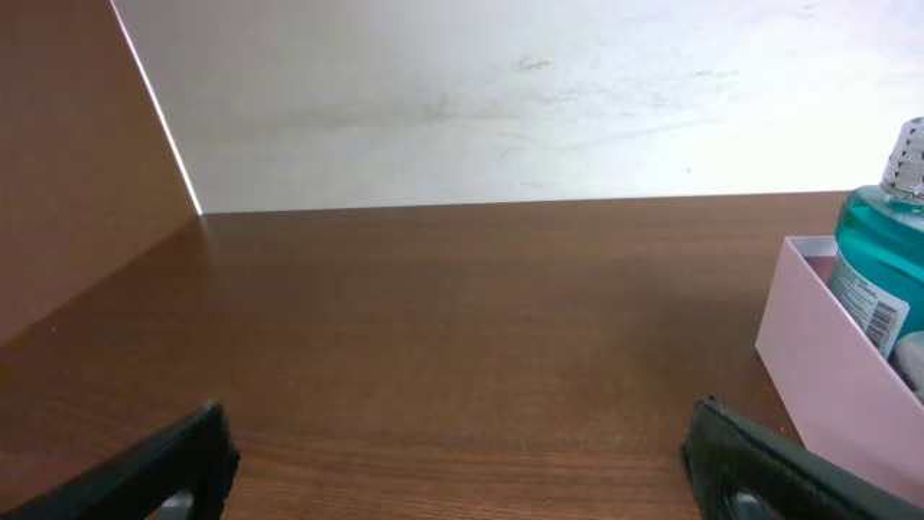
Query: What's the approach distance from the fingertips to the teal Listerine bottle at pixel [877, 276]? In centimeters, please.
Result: Close to 14.6 cm.
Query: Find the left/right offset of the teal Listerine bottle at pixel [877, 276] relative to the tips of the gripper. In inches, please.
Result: I'd say 8.6 in right.
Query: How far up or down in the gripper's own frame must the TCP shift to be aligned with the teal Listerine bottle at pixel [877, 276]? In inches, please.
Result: It's 1.7 in down.
